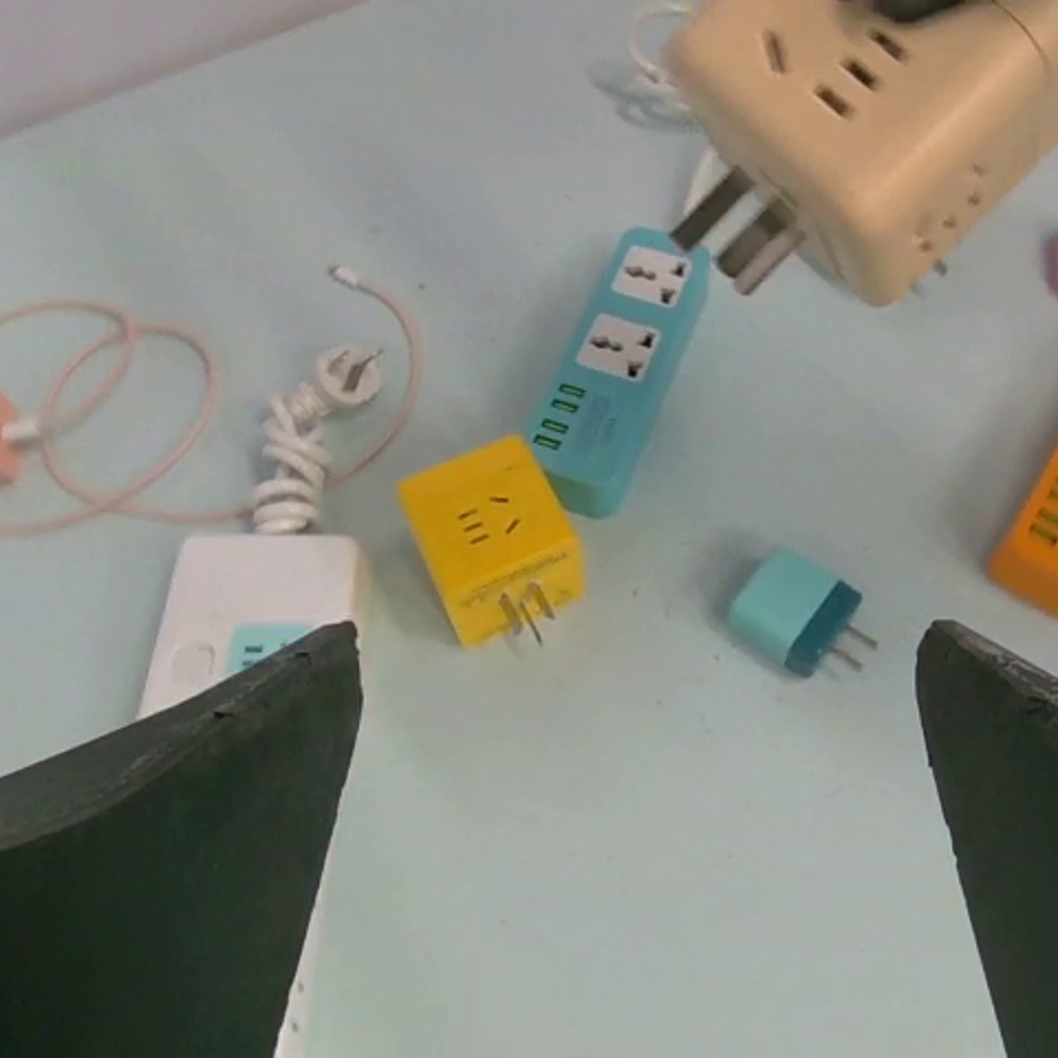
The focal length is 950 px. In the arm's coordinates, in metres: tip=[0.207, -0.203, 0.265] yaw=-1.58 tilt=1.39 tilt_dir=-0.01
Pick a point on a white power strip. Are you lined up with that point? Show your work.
White power strip: pixel (258, 585)
Spot straight below the gripper: (626, 903)
Gap right in the picture ≈ -0.156 m
Gap up in the picture ≈ 0.122 m
Picture right, in the arm's axes = (cos(yaw), sin(yaw)) = (cos(-1.58), sin(-1.58)) = (-0.009, -1.000)
Picture up, in the arm's axes = (-sin(yaw), cos(yaw)) = (1.000, -0.009)
Move = gap right × picture right + gap up × picture up = -0.156 × (-0.009, -1.000) + 0.122 × (1.000, -0.009) = (0.123, 0.155) m
New position = tip + move = (0.207, -0.203) + (0.123, 0.155) = (0.330, -0.048) m
Length of the move = √(0.123² + 0.155²) = 0.198 m
Lined up (within 0.02 m)? 0.198 ≥ 0.02, so no
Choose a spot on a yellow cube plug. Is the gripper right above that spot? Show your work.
Yellow cube plug: pixel (492, 530)
Spot straight below the gripper: (626, 903)
Gap right in the picture ≈ -0.055 m
Gap up in the picture ≈ 0.133 m
Picture right, in the arm's axes = (cos(yaw), sin(yaw)) = (cos(-1.58), sin(-1.58)) = (-0.009, -1.000)
Picture up, in the arm's axes = (-sin(yaw), cos(yaw)) = (1.000, -0.009)
Move = gap right × picture right + gap up × picture up = -0.055 × (-0.009, -1.000) + 0.133 × (1.000, -0.009) = (0.133, 0.054) m
New position = tip + move = (0.207, -0.203) + (0.133, 0.054) = (0.340, -0.149) m
Length of the move = √(0.133² + 0.054²) = 0.144 m
Lined up (within 0.02 m)? 0.144 ≥ 0.02, so no
